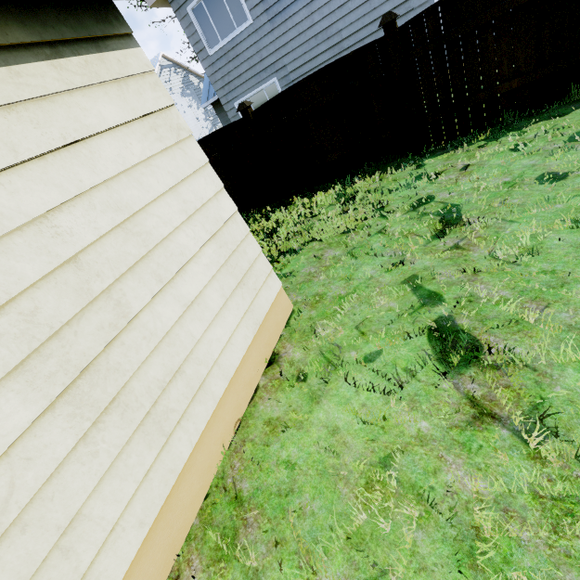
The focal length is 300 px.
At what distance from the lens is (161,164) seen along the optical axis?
7.52 ft

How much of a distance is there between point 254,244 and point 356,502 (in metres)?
2.35

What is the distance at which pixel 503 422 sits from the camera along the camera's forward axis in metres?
1.76

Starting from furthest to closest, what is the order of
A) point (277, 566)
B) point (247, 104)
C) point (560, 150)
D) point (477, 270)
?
point (247, 104) > point (560, 150) > point (477, 270) > point (277, 566)

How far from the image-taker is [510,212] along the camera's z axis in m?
3.10

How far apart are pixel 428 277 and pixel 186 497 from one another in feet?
9.21

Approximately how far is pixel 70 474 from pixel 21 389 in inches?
20.8

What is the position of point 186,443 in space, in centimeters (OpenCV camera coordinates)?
(-75, 111, 216)

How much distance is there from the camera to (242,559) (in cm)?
181

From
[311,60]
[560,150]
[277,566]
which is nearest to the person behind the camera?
[277,566]

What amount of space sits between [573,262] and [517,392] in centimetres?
133

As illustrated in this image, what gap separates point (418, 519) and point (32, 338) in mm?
2229

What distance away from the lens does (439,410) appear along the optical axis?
1.98 metres

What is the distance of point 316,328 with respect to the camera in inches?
119

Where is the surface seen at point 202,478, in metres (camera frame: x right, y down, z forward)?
(-0.66, 1.43, 2.26)

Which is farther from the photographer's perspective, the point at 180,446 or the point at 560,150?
the point at 560,150

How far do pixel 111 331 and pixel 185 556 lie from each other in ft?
5.21

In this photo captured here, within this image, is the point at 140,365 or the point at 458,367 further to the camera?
the point at 458,367

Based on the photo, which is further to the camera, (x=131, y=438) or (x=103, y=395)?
(x=131, y=438)

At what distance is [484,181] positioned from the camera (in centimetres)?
392

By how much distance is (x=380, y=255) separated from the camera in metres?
3.69

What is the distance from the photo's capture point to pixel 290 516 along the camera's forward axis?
183cm

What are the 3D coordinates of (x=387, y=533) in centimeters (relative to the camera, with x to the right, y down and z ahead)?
(53, 132, 162)
